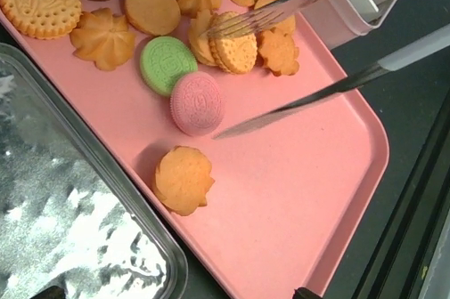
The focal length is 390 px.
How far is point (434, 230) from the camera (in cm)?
36.1
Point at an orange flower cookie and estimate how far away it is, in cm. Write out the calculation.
Location: (102, 37)
Endpoints: (78, 24), (133, 54)
Apparent span = √((133 − 78)² + (54 − 24)²) = 63 px
Physical span ≈ 3.8 cm
Distance = focal length × physical span / apparent span = 390 × 3.8 / 63 = 23.5 cm
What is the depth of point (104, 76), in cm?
24.5
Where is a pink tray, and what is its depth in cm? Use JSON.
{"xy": [298, 171], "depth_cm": 30.4}
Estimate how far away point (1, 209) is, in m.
0.194
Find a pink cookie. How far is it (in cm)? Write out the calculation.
Location: (196, 93)
Endpoints: (189, 73), (203, 134)
Apparent span = √((203 − 189)² + (134 − 73)²) = 63 px
Physical span ≈ 4.2 cm
Distance = focal length × physical span / apparent span = 390 × 4.2 / 63 = 26.0 cm
